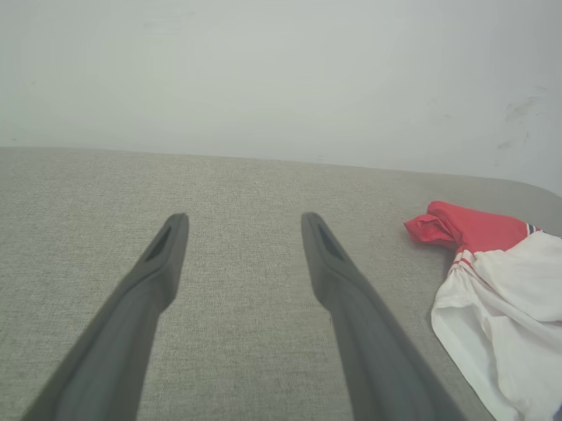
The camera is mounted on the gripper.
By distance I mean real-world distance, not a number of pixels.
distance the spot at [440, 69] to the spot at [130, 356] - 29.0 inches
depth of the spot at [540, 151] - 31.2 inches
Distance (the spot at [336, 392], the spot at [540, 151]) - 36.6 inches
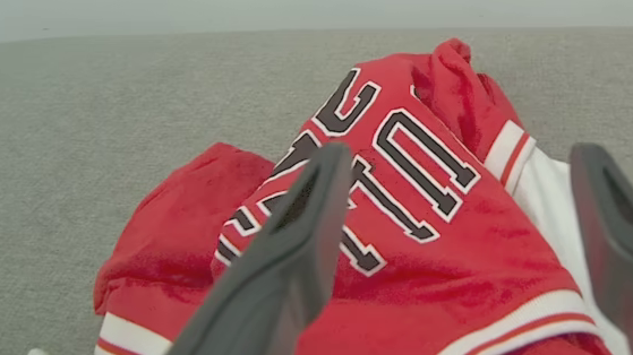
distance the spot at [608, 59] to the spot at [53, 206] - 15.1 inches
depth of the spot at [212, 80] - 18.7 inches
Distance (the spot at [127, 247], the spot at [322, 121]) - 4.5 inches
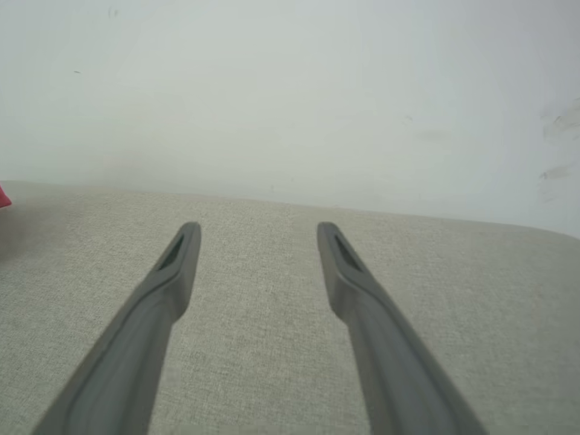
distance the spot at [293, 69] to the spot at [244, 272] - 14.0 inches
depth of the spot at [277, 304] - 10.2 inches
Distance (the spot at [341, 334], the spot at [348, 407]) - 2.1 inches
